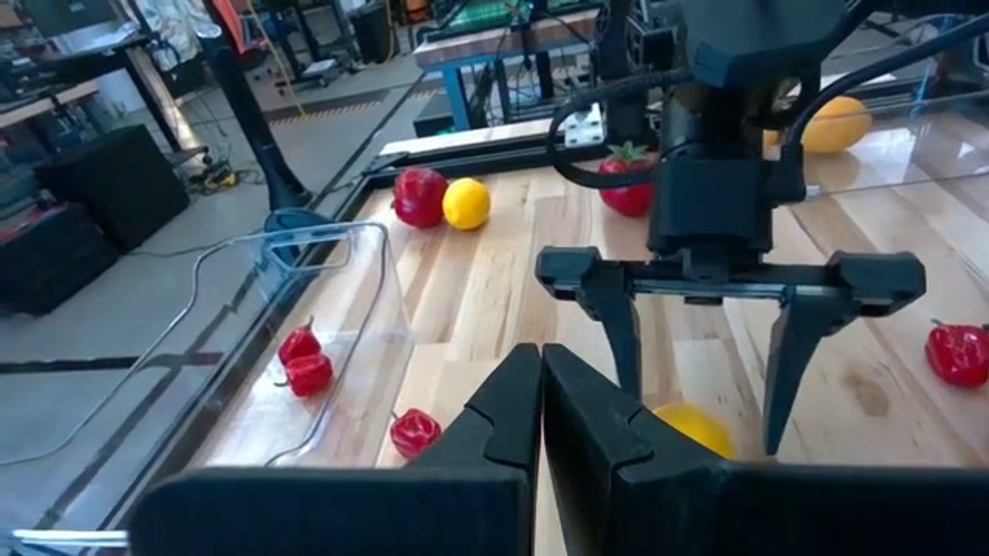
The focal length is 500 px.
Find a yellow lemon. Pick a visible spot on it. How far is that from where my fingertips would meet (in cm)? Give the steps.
Where the fingertips would meet: pixel (544, 369), depth ≈ 11.0 cm
Yellow lemon: pixel (465, 200), depth ≈ 54.8 cm
Forward = object depth − fingertip depth = 54.8 − 11.0 = 43.8 cm
Right of the fingertips ≈ -4.5 cm
Down from the fingertips ≈ -10.9 cm
Straight-line distance = √(forward² + right² + down²) = √(43.8² + (-4.5)² + (-10.9)²) = 45.4 cm
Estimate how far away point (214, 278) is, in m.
2.482
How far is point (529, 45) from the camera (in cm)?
155.5
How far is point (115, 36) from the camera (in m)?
3.439
